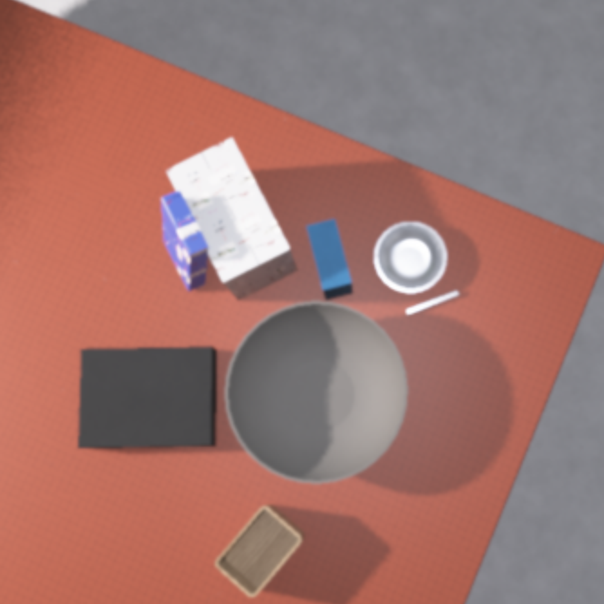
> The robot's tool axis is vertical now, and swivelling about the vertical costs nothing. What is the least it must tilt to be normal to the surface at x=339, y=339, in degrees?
Approx. 41 degrees.
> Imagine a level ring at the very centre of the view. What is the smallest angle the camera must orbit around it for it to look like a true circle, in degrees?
Approx. 12 degrees.
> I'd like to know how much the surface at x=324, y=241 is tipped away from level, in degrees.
Approx. 0 degrees.
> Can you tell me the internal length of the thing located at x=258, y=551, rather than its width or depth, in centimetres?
Approx. 7.7 centimeters.
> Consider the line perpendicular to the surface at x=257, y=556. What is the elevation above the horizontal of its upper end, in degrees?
Approx. 90 degrees.
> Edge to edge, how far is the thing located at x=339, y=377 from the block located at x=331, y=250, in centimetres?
Approx. 1.3 centimeters.
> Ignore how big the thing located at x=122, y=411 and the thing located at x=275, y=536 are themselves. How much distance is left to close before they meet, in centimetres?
Approx. 8.8 centimeters.
